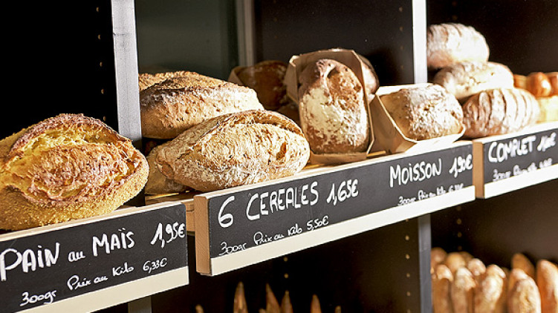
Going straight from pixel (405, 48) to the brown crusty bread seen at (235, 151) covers 0.50 meters.
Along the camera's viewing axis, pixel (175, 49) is 1.70 meters out.
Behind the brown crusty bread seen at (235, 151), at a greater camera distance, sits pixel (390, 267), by 0.45 meters.
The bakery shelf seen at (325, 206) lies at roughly 1.30 meters from the camera.
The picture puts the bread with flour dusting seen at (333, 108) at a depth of 1.39 meters.
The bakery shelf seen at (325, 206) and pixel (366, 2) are 0.47 meters apart.
